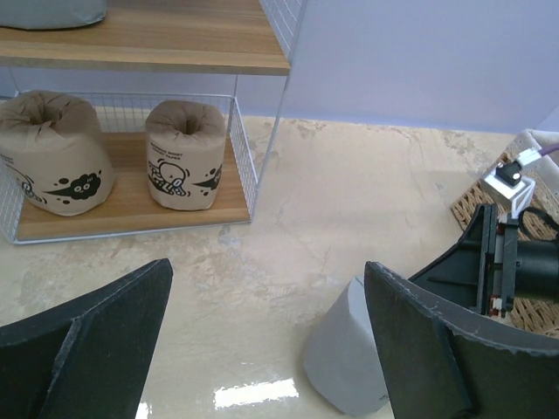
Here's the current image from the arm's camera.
Euclidean distance the tan rolls at column 186, row 155 to the spot at column 286, row 300:
222 mm.
Distance (the spot at column 334, row 333, the spot at column 452, row 165):
530 mm.
the tan rolls at column 186, row 155 camera distance:
400 mm.
lens-to-spot at column 82, row 42 distance:
269 mm.
